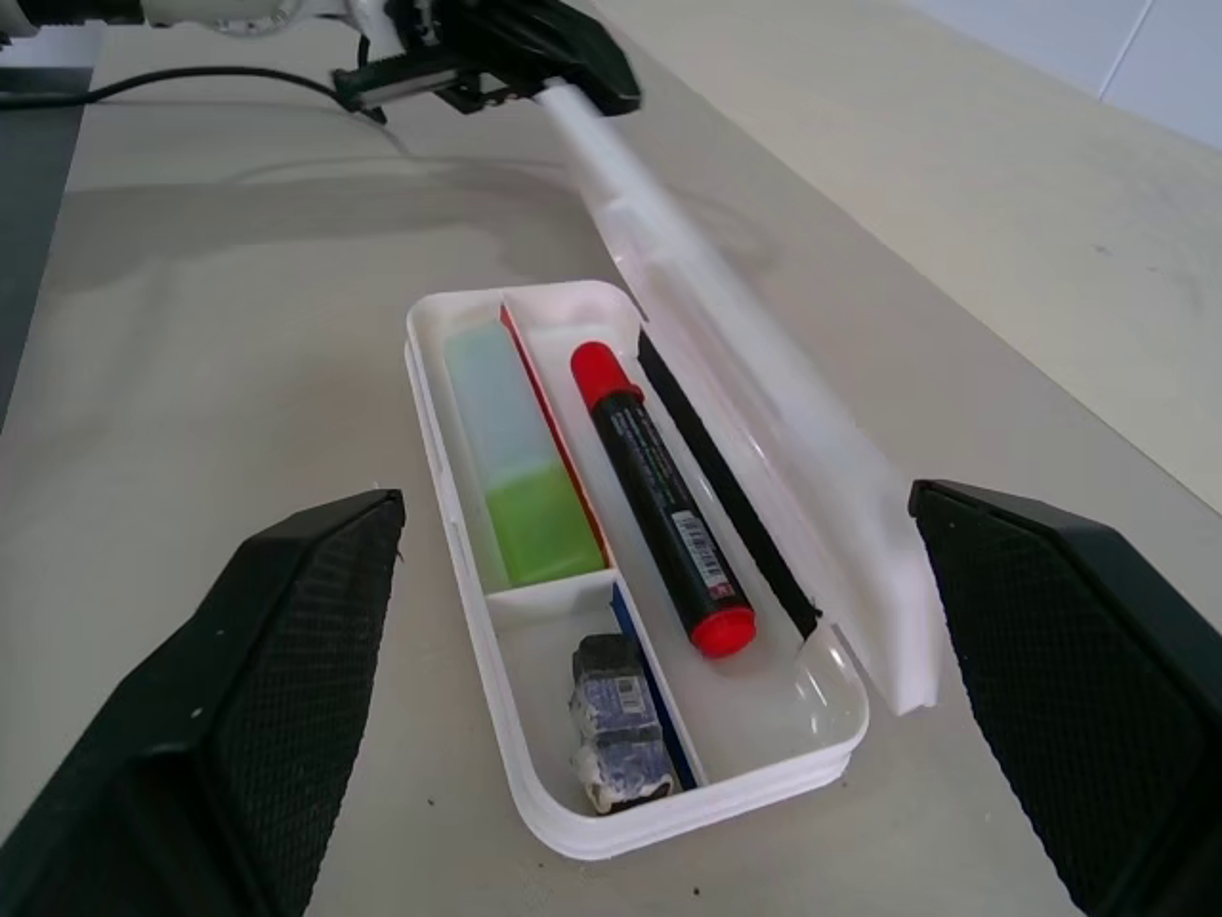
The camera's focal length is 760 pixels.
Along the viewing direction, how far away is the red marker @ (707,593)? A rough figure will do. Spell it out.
Twenty centimetres

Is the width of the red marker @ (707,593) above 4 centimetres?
No

